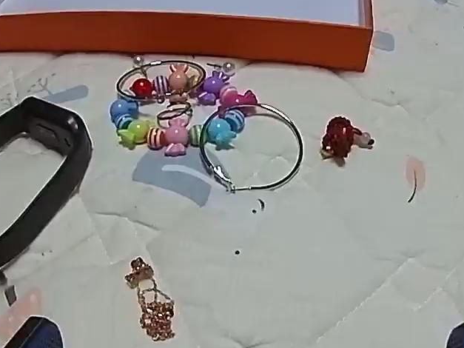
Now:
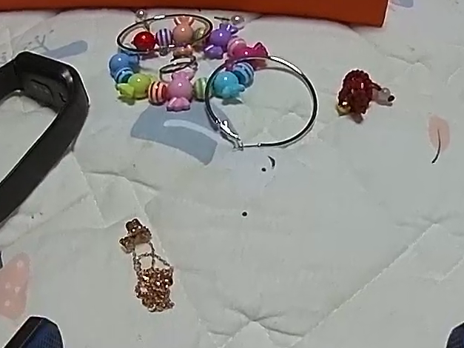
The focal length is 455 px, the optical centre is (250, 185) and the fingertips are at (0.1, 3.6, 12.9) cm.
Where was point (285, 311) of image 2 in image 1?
[275, 339]
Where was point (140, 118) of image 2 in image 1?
[140, 163]
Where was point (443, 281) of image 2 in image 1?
[419, 310]
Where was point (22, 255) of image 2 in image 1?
[34, 289]
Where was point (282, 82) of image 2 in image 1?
[270, 128]
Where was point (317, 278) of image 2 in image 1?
[303, 309]
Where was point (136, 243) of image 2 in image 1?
[139, 279]
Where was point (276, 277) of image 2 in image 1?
[267, 308]
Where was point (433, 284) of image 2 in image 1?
[409, 313]
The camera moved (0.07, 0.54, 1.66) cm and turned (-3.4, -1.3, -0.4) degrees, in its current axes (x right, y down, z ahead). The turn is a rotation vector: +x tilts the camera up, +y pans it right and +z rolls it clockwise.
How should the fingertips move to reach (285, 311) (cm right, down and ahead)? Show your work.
Match in image 1: (275, 339)
Lens distortion: small
Without the rotation = (275, 339) rotated by (3.4, 1.3, 0.4) degrees = (284, 310)
Shift in x = 284 − 285 = -1 px, too small to triangulate
Depth by eye ≈ 13.5 cm
Right of the camera = (x − centre x) × depth / focal length = (285 − 250) × 13.5 / 455 = 1.0 cm
Down from the camera = (y − centre y) × depth / focal length = (311 − 185) × 13.5 / 455 = 3.7 cm
Offset = (right, down, depth) − fingertips = (1.0, 3.7, 13.5) − (0.1, 3.6, 12.9) = (0.9, 0.1, 0.6) cm
Would the fingertips close on that exact spot? maybe
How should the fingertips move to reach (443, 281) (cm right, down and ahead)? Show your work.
Match in image 1: (419, 310)
Lens distortion: too large to triangulate
Depth by eye ≈ 13.9 cm
Right of the camera ≈ 6.4 cm
Down from the camera ≈ 3.2 cm
Offset = (right, down, depth) − fingertips = (6.4, 3.2, 13.9) − (0.1, 3.6, 12.9) = (6.3, -0.4, 1.0) cm
Would the fingertips close on that exact spot? no
